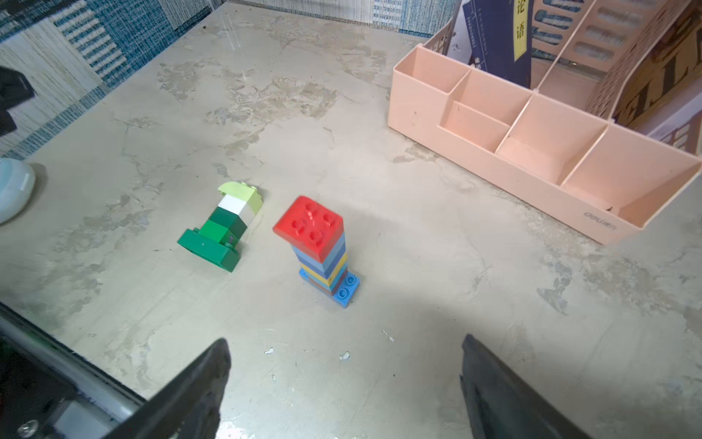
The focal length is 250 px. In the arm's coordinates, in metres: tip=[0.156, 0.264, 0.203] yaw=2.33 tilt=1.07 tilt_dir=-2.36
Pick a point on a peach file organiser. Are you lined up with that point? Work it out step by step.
Peach file organiser: pixel (542, 141)
Going straight down, the gripper lands at: (353, 383)
Gap right in the picture ≈ 0.247 m
Gap up in the picture ≈ 0.251 m
Picture right, in the arm's axes = (cos(yaw), sin(yaw)) = (cos(2.33), sin(2.33)) = (-0.688, 0.725)
Picture up, in the arm's axes = (-sin(yaw), cos(yaw)) = (-0.725, -0.688)
Move = gap right * picture right + gap up * picture up = 0.247 * (-0.688, 0.725) + 0.251 * (-0.725, -0.688) = (-0.352, 0.006) m
Goal = tip + move = (0.156, 0.264) + (-0.352, 0.006) = (-0.196, 0.270) m
Distance to move = sqrt((-0.352)^2 + 0.006^2) = 0.352 m
Lined up (within 0.02 m)? 0.352 >= 0.02, so no
